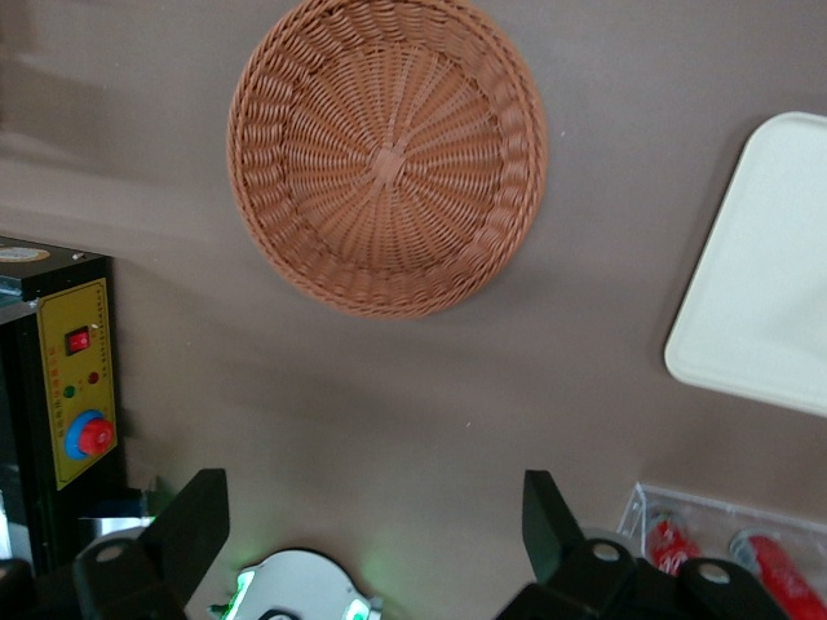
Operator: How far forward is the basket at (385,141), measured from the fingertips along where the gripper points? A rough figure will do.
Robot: Something like 36 cm.
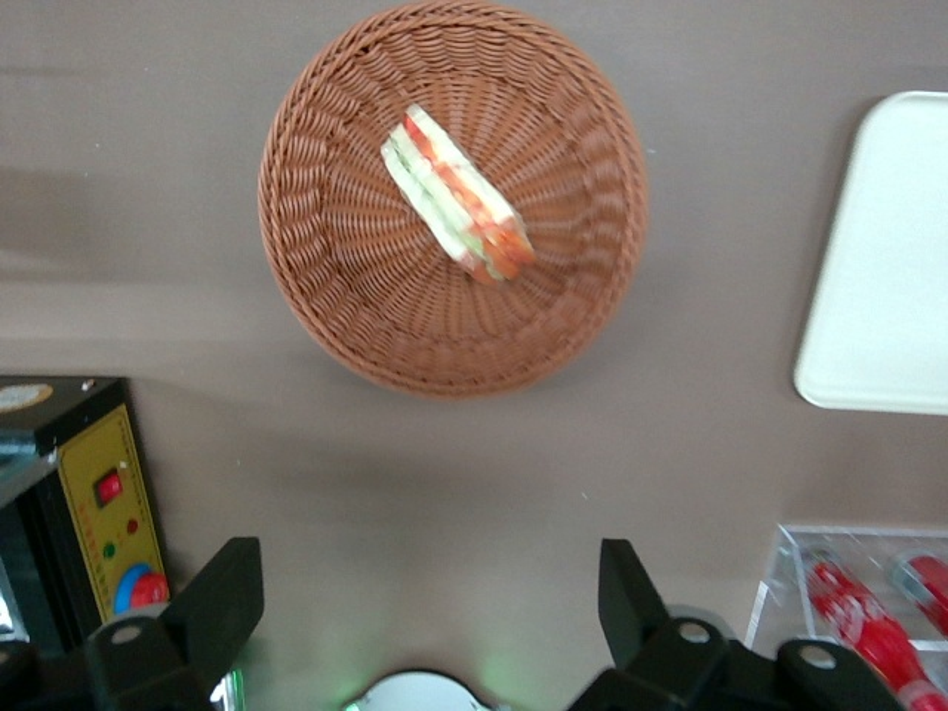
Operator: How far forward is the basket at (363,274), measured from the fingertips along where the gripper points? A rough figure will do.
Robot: Something like 35 cm.
